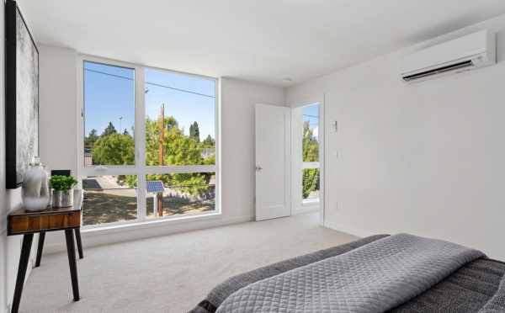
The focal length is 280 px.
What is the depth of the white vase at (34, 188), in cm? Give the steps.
Edge pixels: (36, 158), (36, 211)
Actual span ≈ 38.2 cm
Span in pixels = 211 - 158 = 53 px
Depth = focal length × actual span / span in pixels = 280 × 38.2 / 53 = 201.8 cm
